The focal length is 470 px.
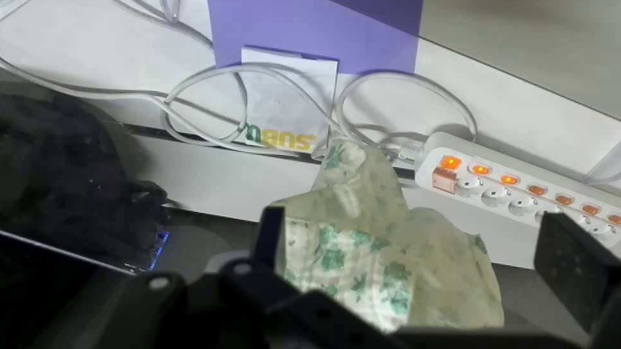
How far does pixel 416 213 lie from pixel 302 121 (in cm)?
36.7

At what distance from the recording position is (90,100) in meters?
0.71

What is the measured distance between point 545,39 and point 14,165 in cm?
71.3

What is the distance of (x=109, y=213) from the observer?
76.7cm

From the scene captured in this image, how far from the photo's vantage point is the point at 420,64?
580 mm

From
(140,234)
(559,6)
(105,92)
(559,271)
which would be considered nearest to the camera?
(559,271)

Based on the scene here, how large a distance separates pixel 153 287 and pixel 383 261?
0.505 ft

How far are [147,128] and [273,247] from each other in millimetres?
653

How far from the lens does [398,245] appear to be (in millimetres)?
251

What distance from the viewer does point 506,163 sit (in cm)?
61.5

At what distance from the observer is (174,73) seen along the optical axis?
654 millimetres

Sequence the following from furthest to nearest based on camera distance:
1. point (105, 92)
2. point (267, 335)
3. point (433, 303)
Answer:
point (105, 92) > point (433, 303) > point (267, 335)

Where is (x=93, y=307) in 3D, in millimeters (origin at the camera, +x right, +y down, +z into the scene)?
(-311, 192, 687)

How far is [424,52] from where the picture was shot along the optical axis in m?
0.57

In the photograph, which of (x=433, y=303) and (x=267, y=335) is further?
(x=433, y=303)

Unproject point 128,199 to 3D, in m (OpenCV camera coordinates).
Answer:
(-0.306, 0.043, 0.802)

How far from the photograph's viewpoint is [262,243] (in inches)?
5.15

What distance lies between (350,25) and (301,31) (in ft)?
0.20

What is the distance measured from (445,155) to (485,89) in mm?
97

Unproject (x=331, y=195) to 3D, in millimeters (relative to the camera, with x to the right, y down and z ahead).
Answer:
(12, 12, 268)

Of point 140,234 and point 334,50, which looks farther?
point 140,234

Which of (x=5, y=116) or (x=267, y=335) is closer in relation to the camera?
(x=267, y=335)

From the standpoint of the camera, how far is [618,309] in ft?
0.30
